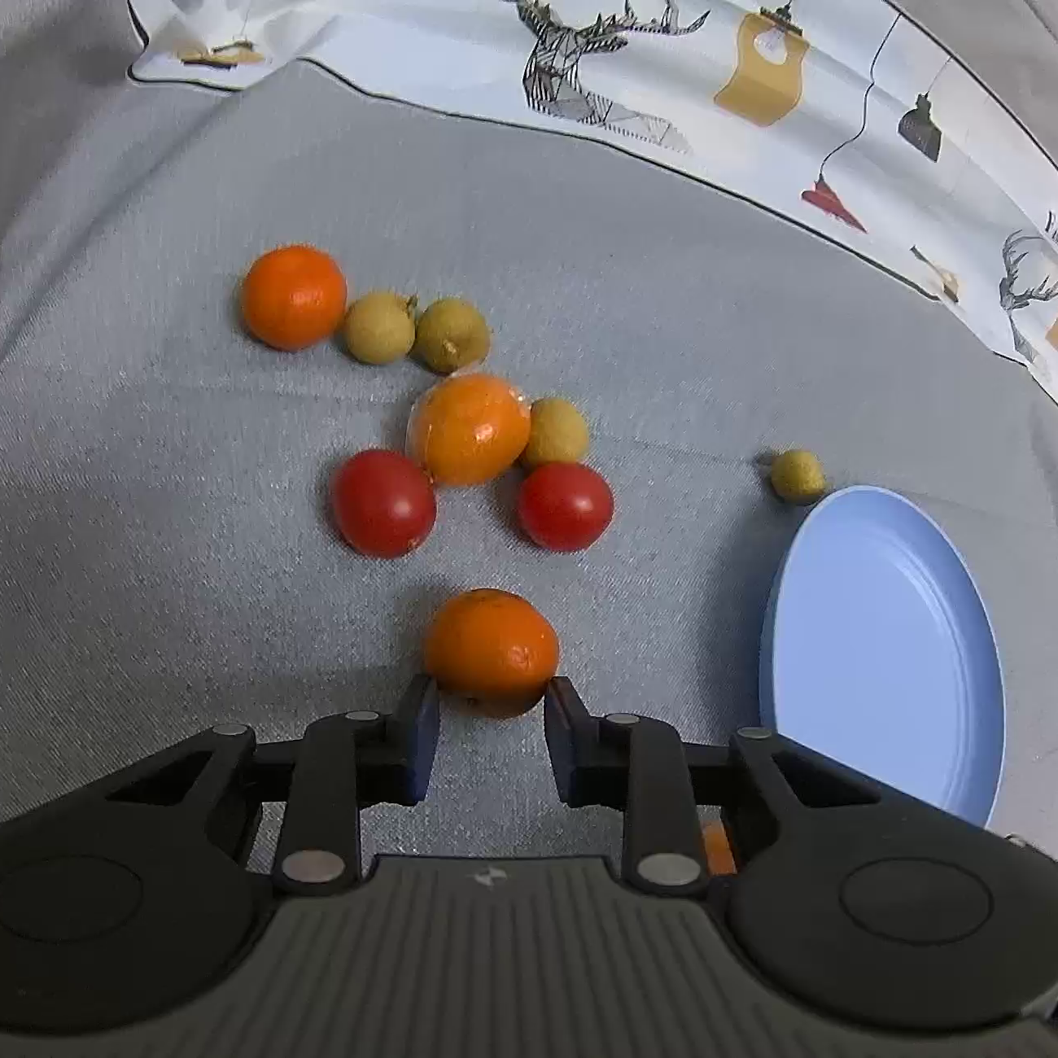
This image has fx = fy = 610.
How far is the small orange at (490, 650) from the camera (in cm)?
16.0
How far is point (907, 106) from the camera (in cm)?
33.5
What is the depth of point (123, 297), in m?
0.185
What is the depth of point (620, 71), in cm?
33.4
